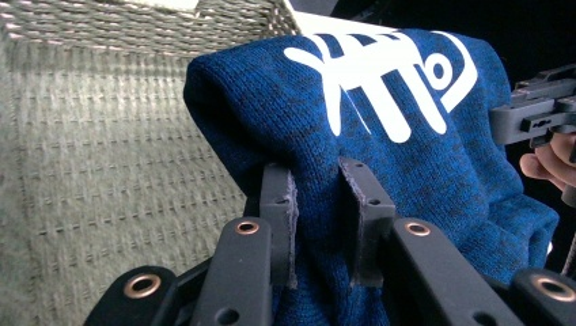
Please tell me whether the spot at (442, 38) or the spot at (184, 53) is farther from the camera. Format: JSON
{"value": "spot at (184, 53)"}
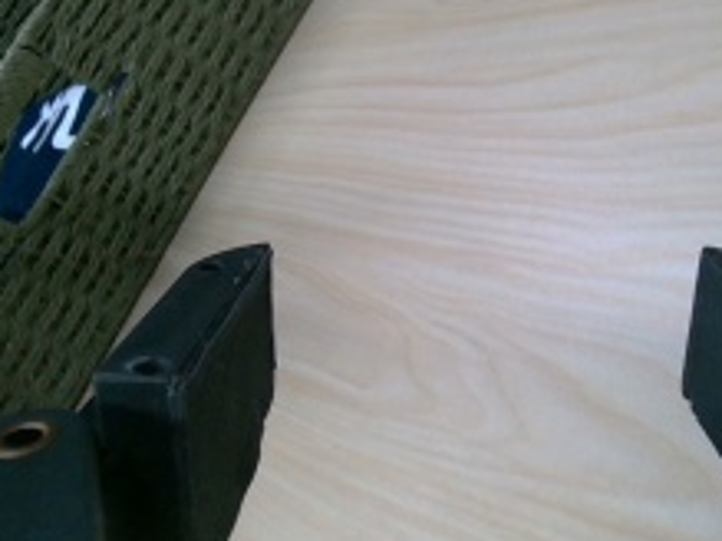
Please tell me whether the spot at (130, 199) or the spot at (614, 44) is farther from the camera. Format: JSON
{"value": "spot at (130, 199)"}
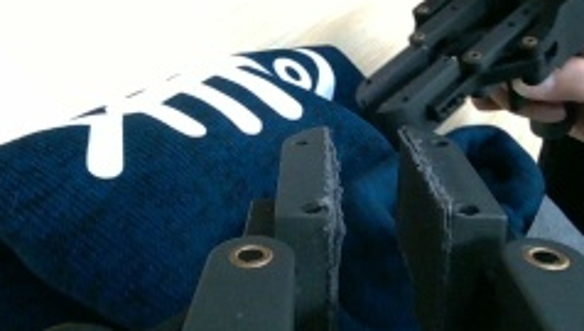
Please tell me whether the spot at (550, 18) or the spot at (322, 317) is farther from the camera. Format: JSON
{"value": "spot at (550, 18)"}
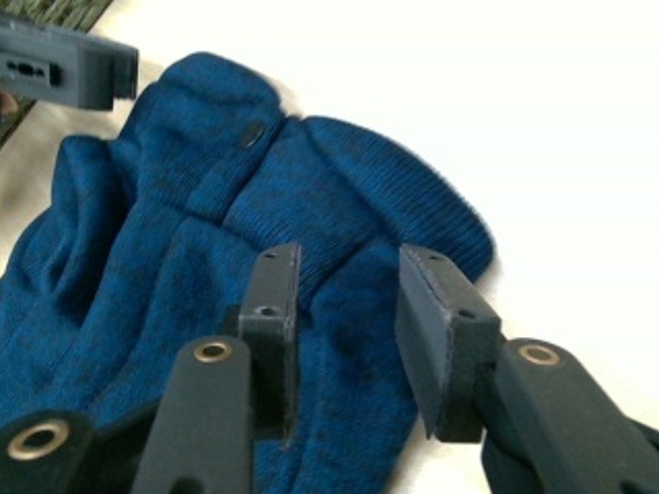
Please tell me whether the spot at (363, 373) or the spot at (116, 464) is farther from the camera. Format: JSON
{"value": "spot at (363, 373)"}
